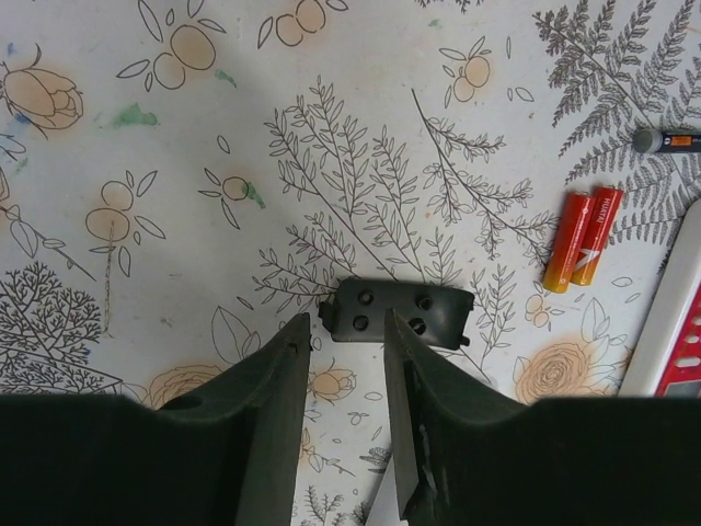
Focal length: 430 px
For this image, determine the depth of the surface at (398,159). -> 6.1 in, roughly.
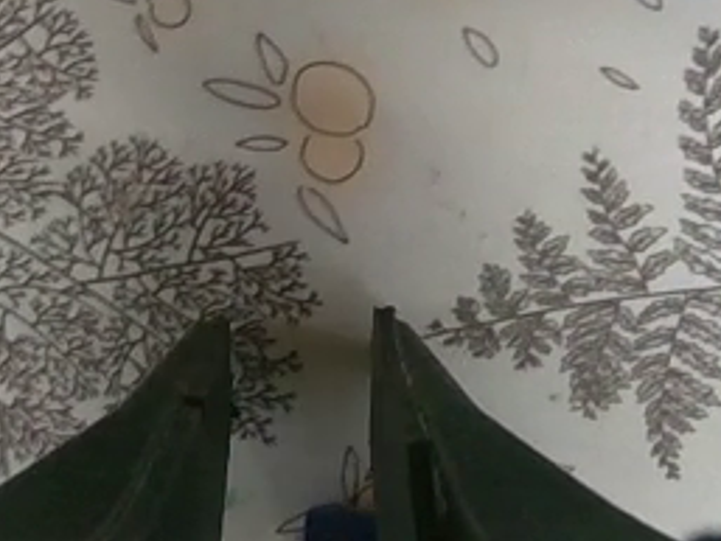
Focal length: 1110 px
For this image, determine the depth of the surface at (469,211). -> 5.8 in, roughly.
